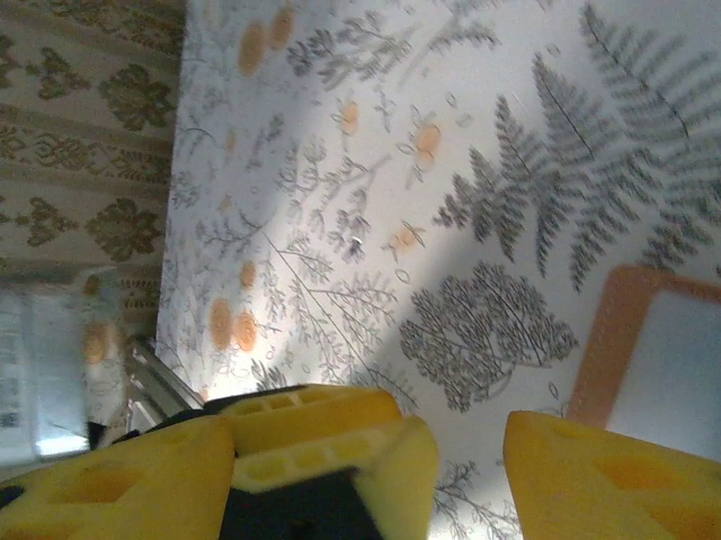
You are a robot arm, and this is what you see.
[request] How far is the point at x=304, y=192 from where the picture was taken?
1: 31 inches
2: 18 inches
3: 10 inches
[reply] 3
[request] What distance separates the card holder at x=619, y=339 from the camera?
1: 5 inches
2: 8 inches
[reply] 1
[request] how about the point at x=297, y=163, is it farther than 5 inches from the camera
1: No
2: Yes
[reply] 2
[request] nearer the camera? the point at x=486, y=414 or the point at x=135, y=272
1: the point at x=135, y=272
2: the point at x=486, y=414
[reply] 2
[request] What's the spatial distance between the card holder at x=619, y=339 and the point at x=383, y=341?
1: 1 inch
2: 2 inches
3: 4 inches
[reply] 3
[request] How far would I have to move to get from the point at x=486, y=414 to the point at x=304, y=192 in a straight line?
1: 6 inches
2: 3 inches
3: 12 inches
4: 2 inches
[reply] 1
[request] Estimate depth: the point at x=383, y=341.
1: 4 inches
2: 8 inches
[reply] 2
